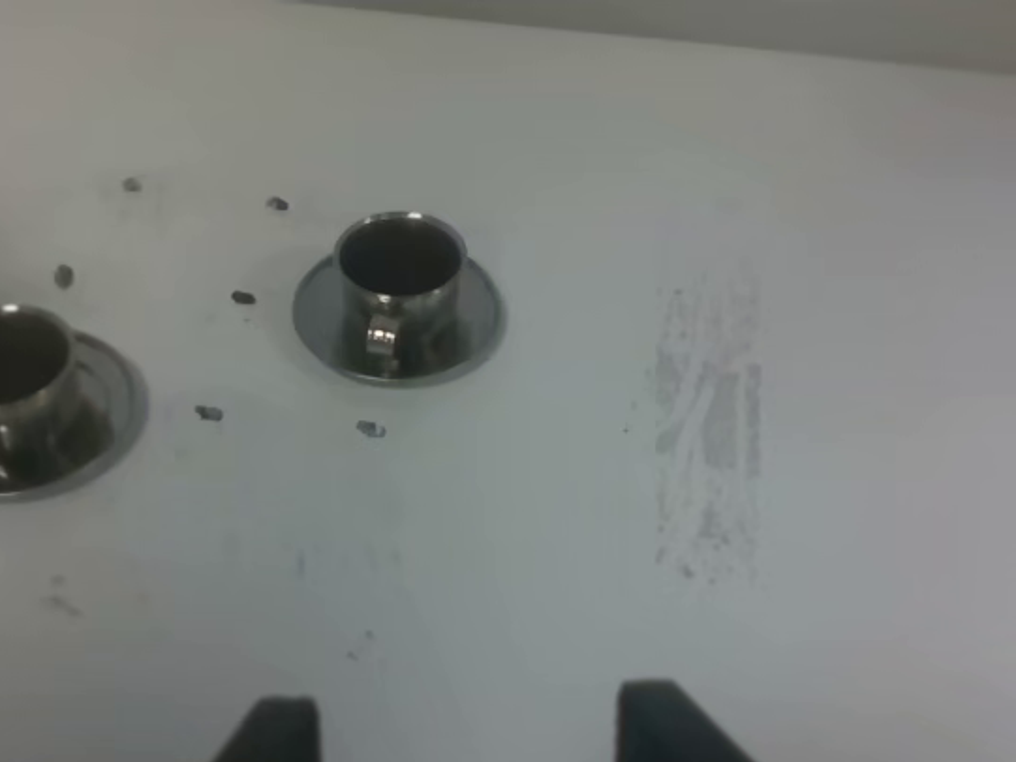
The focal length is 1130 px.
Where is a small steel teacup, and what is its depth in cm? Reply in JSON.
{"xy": [4, 380], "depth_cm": 46.0}
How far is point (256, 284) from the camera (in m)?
0.539
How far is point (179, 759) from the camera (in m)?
0.384
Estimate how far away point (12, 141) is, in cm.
61.2
